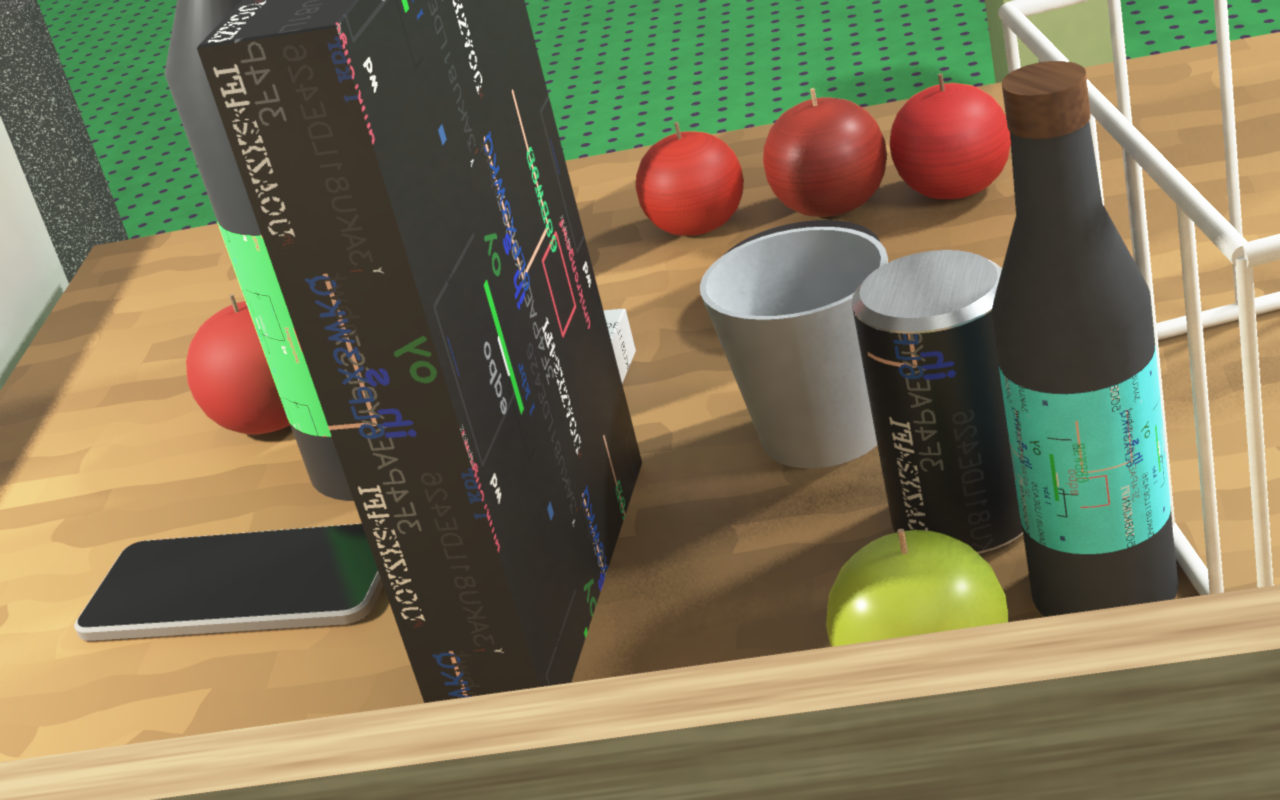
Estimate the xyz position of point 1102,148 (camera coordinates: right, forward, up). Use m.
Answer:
(0.278, 1.175, 0.151)

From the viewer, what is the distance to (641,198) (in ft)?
3.85

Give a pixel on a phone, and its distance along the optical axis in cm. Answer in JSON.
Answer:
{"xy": [235, 584], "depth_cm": 95.1}

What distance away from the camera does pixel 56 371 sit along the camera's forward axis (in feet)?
4.01

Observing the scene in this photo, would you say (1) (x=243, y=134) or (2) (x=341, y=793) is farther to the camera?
(1) (x=243, y=134)

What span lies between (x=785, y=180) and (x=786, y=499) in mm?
282

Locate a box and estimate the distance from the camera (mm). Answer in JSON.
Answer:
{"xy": [440, 315], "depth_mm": 728}

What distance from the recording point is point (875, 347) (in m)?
0.81

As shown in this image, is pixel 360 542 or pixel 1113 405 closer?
pixel 1113 405

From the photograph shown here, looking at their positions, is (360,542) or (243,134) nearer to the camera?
(243,134)

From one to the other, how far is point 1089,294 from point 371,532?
29.1cm

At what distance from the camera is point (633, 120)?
306.9cm

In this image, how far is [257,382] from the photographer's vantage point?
105.1 cm

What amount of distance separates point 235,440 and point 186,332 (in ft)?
0.53

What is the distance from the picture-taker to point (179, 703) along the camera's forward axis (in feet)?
2.92

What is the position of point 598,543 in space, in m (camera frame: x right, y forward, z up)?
(-0.019, 0.896, -0.066)

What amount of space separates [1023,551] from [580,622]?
0.20 metres

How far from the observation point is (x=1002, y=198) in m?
1.15

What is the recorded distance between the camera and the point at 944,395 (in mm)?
811
